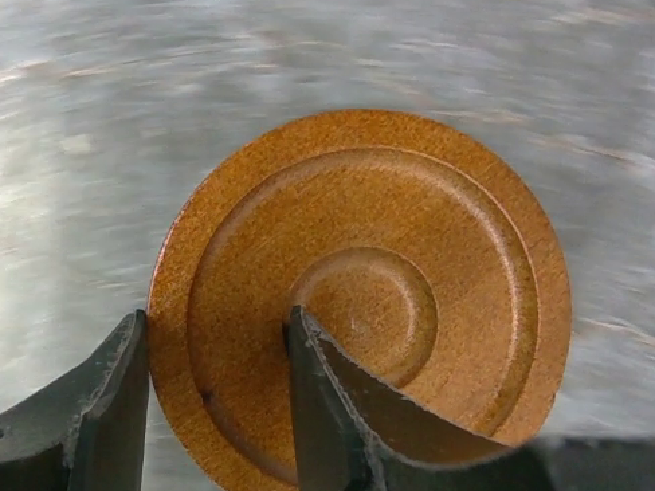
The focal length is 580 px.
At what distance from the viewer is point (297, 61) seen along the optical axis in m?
0.154

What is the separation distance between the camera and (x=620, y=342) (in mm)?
177

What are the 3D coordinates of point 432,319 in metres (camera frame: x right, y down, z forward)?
(0.026, 0.019, 0.156)

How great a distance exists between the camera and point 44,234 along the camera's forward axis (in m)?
0.143

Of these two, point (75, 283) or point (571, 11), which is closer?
point (75, 283)

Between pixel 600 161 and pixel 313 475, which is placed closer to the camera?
pixel 313 475

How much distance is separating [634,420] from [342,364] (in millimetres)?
112

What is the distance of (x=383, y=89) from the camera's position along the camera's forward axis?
15.9 centimetres

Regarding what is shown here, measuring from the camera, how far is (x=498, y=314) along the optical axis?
0.159m

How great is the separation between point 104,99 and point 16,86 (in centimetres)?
2.3

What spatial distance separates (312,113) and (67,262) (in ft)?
0.248

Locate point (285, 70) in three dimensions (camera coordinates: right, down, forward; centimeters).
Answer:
(-1.2, -4.6, 15.3)

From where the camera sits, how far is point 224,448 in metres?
0.143

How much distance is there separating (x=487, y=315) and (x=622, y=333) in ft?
0.147

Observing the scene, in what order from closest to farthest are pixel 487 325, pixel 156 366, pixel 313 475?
pixel 313 475 < pixel 156 366 < pixel 487 325

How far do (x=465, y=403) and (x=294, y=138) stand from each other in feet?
0.267

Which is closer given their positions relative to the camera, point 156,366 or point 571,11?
point 156,366

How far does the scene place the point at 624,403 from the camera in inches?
7.00

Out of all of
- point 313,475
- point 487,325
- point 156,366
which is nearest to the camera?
point 313,475

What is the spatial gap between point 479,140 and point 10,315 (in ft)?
0.440

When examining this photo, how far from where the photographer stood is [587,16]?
16.9 cm

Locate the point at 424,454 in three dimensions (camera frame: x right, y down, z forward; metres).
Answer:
(0.011, 0.024, 0.067)

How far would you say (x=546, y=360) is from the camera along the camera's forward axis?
161 millimetres
